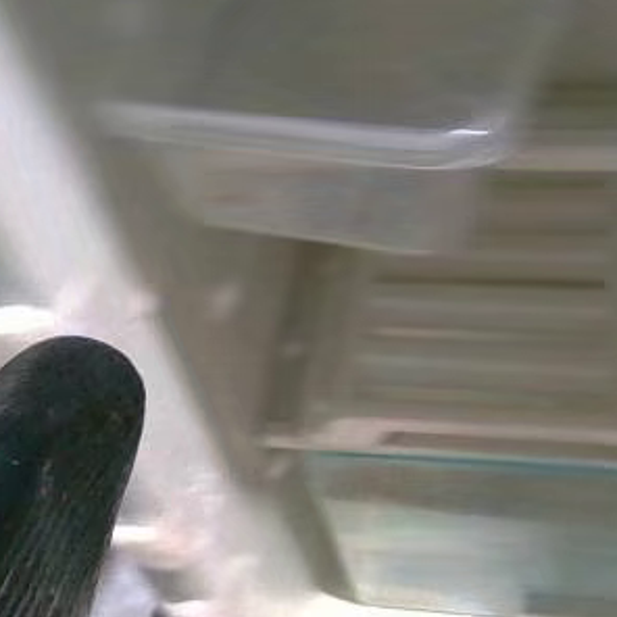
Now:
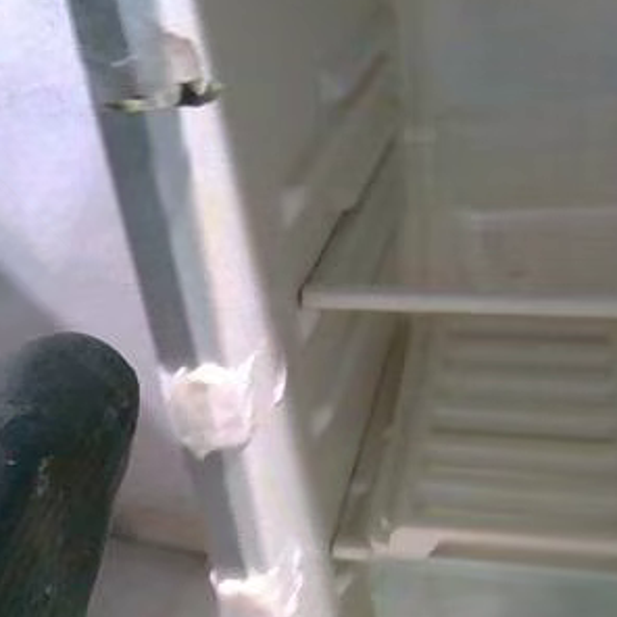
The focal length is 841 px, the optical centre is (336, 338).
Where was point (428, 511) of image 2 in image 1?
[372, 390]
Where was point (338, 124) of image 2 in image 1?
out of view
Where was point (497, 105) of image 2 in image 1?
out of view
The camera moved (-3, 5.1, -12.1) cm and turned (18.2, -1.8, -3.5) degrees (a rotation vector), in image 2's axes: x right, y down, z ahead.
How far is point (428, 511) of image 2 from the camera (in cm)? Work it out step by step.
Same point in image 1: (372, 390)
Lens distortion: small
Without the rotation = (372, 390) rotated by (-18.2, 1.8, 3.5) degrees = (390, 677)
Parallax in y = 677 - 511 = 166 px
Pixels from centre = 677 - 338 = 339 px
Depth = (focal length × move down - pixels from centre × move ahead) / parallax = (841 × 5.1 - 339 × (-12.1)) / 166 = (4289.1 - (-4101.9)) / 166 = 8391 / 166 = 50.5 cm
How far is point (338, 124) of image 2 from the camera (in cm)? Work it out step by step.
Same point in image 1: out of view, so can't triangulate
Depth ≈ 46.4 cm
